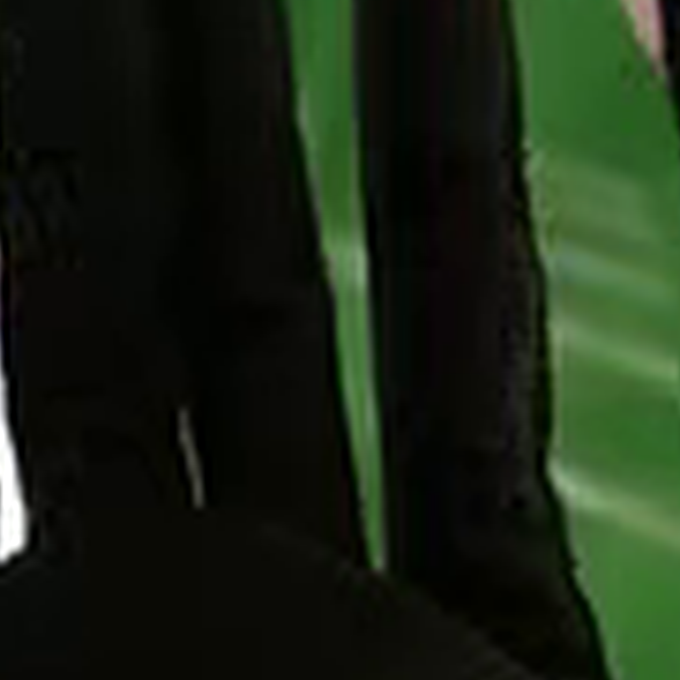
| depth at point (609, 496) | 1.215 m |
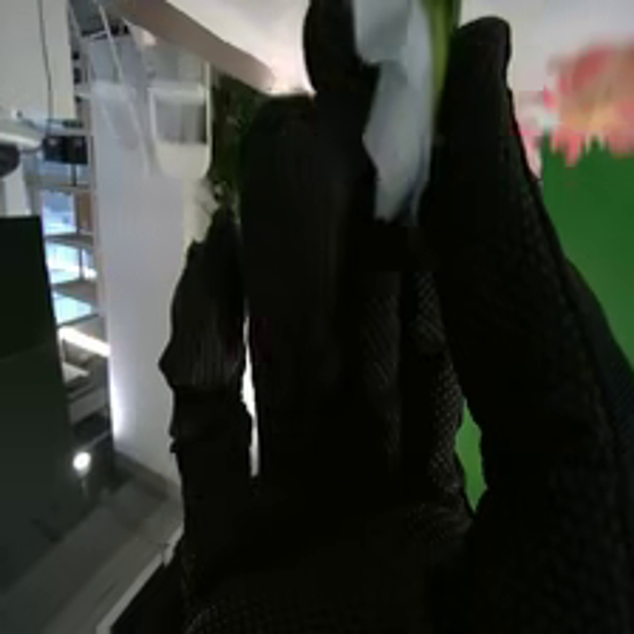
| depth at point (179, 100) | 2.414 m |
